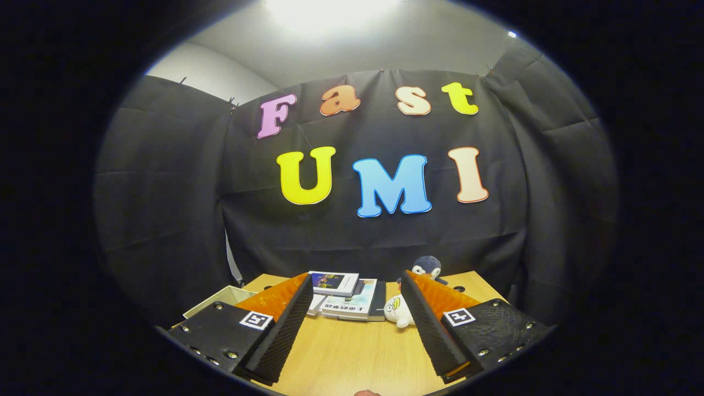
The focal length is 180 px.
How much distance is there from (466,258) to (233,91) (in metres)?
2.670

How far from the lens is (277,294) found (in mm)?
101

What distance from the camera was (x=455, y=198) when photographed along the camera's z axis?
0.752 m

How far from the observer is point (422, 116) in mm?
774

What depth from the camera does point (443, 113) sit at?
748mm

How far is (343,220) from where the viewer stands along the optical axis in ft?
2.842

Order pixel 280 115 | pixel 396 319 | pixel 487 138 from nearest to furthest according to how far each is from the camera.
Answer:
pixel 396 319 → pixel 487 138 → pixel 280 115

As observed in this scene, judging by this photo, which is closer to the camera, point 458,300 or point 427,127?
point 458,300

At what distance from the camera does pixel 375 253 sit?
2.768 ft

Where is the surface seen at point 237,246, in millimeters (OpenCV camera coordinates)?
(-775, 305, 956)

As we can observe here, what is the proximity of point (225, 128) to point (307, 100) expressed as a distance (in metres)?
0.650

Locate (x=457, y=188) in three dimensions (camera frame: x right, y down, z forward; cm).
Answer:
(47.1, -8.6, 74.9)

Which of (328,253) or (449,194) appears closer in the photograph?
(449,194)

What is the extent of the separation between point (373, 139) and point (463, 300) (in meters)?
0.857

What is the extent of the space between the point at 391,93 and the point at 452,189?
2.184 ft

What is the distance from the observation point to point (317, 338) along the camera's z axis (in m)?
0.398

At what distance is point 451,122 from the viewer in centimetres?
74.3
